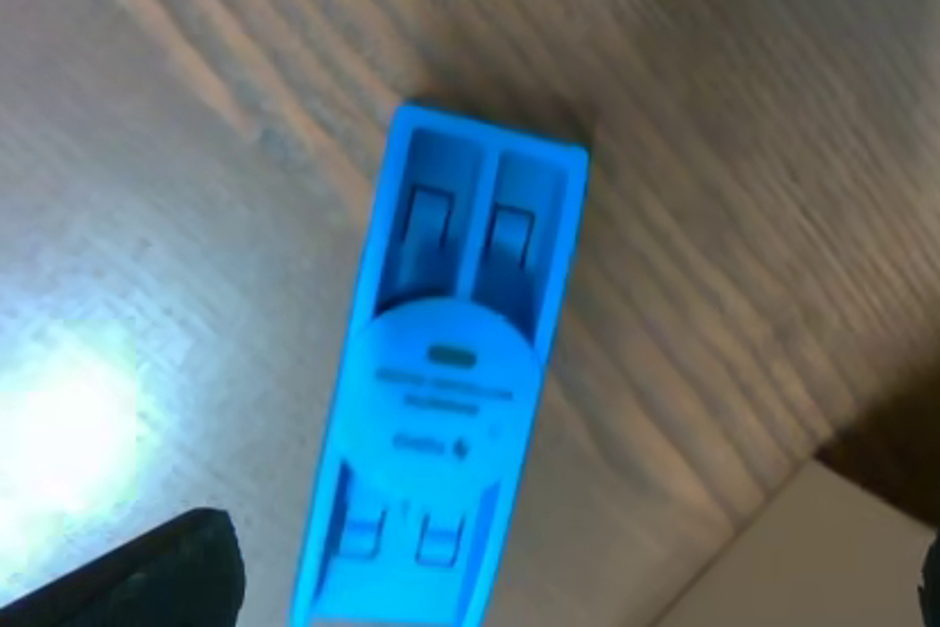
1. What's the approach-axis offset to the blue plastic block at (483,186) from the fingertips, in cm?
11.3 centimeters from the fingertips.
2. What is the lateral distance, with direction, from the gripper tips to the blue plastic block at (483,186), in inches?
Estimate: 0.9 inches left.
